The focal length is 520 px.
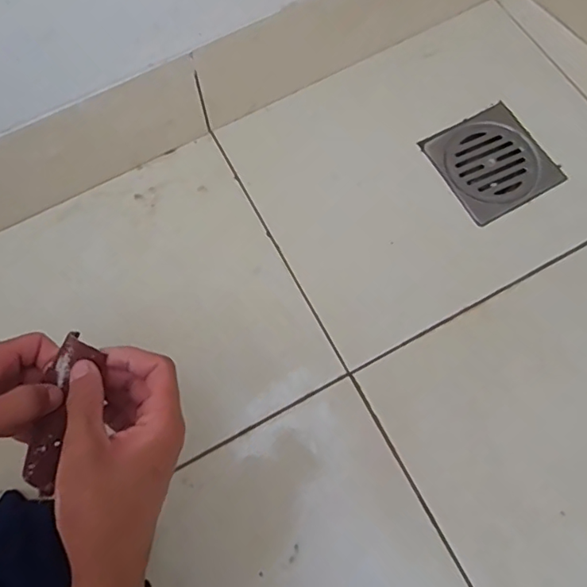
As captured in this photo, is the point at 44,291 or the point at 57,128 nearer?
the point at 57,128

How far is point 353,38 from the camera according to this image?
1.866 ft

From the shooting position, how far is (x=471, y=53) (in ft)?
2.009

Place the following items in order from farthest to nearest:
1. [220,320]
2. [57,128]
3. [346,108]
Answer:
[346,108], [220,320], [57,128]

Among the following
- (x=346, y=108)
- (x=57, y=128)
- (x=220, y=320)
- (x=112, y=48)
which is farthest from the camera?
(x=346, y=108)

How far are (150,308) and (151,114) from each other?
197 mm

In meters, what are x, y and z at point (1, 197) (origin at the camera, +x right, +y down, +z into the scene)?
(-0.290, -0.095, 0.493)

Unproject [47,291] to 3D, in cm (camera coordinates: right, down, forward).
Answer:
(-25.5, -0.3, 52.7)

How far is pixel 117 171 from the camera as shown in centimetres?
55.8

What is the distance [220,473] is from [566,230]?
1.387 ft

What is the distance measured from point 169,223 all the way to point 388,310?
0.810 feet

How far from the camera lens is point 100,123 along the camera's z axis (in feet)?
1.561

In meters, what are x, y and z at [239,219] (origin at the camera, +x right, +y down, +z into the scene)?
(-0.058, -0.080, 0.549)

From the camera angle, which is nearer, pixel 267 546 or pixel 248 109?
pixel 267 546

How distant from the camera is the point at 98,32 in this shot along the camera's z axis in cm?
39.3

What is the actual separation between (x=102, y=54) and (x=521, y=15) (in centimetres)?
51.9

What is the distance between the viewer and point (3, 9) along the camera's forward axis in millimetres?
345

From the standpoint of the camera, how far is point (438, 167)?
576mm

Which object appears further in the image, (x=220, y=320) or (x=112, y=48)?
(x=220, y=320)

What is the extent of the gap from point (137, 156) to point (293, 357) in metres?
0.276

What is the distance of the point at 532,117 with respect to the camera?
59.1 centimetres

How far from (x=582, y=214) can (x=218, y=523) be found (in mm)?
474

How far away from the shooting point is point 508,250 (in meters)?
0.544
